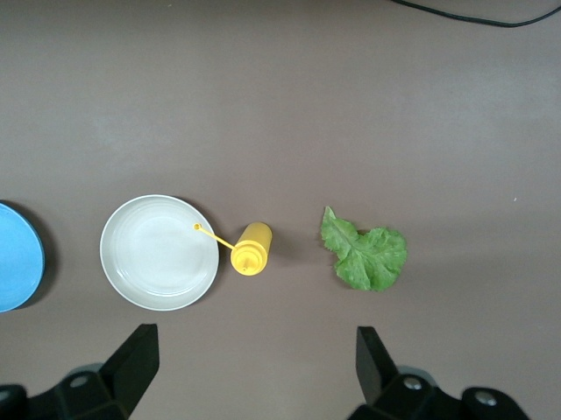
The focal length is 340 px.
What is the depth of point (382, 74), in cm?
53.6
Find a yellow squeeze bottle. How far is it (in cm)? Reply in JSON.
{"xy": [250, 253], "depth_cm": 42.8}
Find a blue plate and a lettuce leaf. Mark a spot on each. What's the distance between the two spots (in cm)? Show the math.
Blue plate: at (22, 255), depth ≈ 57.4 cm
Lettuce leaf: at (372, 257), depth ≈ 56.5 cm
Difference across the image ≈ 59.5 cm
Depth difference = 57.4 - 56.5 = 0.9 cm
Total distance = sqrt(difference across the image^2 + depth difference^2) = sqrt(59.5^2 + 0.9^2) = 59.5 cm
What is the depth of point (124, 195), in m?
0.571
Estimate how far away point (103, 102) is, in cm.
54.9
